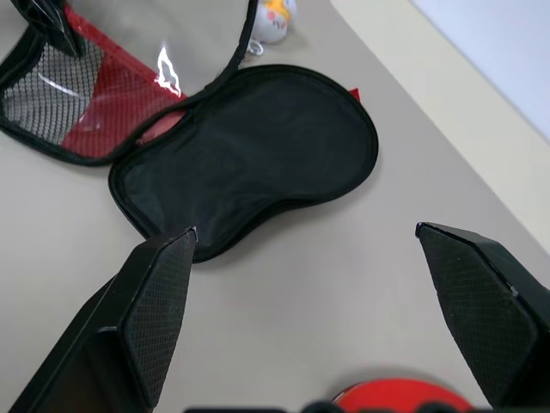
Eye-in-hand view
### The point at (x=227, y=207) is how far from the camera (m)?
roughly 0.282 m

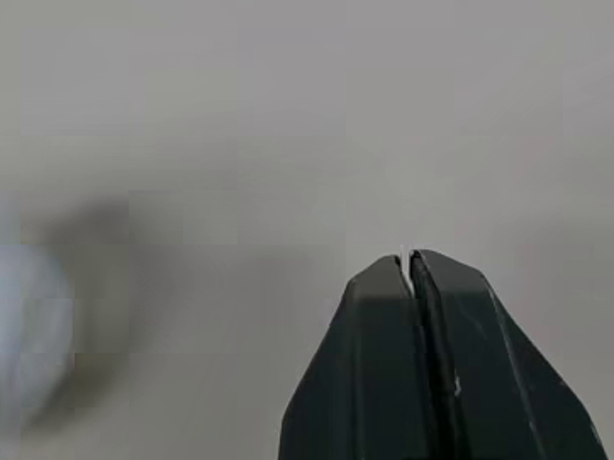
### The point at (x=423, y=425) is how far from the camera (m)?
roughly 0.065 m

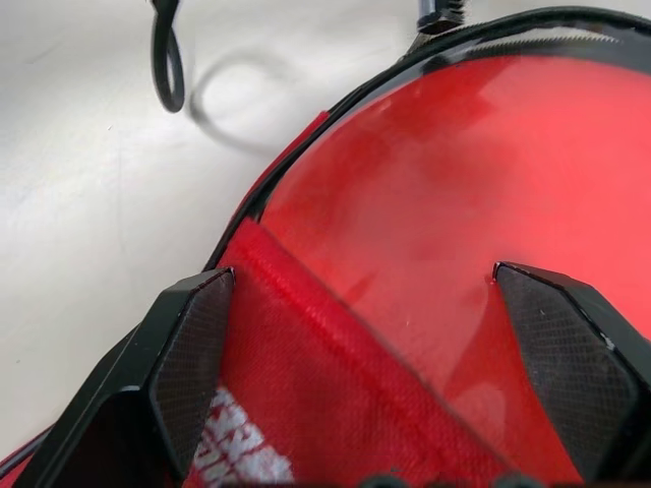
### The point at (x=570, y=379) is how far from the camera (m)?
roughly 0.074 m

